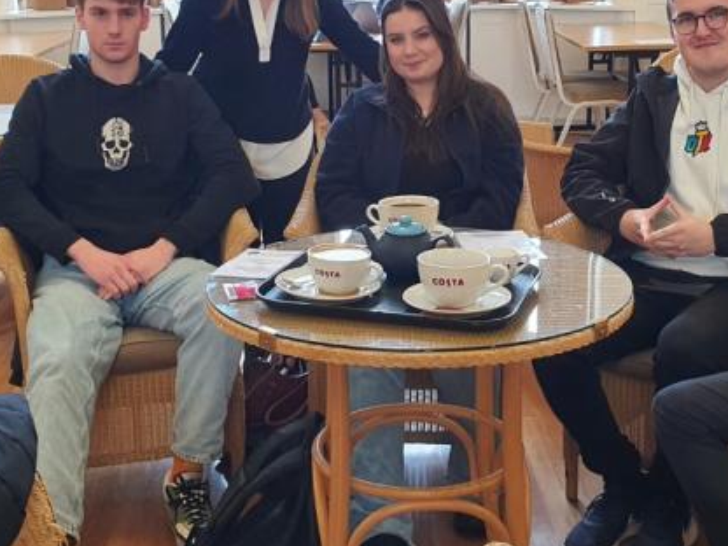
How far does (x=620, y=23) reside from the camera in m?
6.02

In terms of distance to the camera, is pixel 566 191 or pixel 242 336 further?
pixel 566 191

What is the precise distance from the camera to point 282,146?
8.98ft

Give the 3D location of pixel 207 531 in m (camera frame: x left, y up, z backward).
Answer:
(0.27, -0.44, -1.88)

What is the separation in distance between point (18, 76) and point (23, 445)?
2787 mm

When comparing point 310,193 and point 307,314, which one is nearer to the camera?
point 307,314

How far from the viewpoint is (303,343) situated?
1.47 metres

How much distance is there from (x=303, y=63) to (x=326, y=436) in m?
1.19

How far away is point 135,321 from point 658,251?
1052 mm

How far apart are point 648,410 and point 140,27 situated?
1322 mm

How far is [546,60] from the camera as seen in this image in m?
5.34

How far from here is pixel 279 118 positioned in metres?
2.69

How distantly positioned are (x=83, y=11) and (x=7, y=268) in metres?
0.57

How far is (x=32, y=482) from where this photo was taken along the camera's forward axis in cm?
116

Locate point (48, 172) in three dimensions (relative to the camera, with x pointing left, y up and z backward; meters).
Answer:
(0.68, 0.22, -2.29)

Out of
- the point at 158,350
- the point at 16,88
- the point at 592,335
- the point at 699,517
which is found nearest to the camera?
the point at 592,335

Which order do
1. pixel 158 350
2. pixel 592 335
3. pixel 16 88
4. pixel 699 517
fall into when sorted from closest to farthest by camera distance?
pixel 592 335 < pixel 699 517 < pixel 158 350 < pixel 16 88

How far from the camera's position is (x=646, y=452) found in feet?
7.07

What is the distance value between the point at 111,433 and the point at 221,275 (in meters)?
0.59

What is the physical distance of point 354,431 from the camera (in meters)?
1.90

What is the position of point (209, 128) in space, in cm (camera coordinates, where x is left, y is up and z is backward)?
(34, 32, -234)

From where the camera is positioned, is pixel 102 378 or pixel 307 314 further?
pixel 102 378

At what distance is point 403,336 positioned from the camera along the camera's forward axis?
1471 mm
